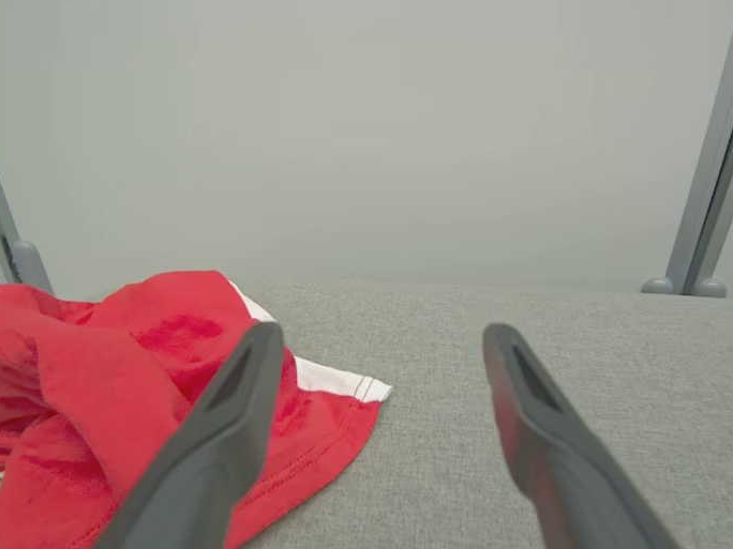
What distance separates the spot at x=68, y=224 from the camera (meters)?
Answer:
0.823 m
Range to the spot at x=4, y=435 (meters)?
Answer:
0.262 m
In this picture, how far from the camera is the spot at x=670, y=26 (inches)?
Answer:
21.6 in
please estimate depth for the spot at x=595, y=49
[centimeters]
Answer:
57.3 cm
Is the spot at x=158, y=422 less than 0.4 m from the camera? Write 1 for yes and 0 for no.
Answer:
1
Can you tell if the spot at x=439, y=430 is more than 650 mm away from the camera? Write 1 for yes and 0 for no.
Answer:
0
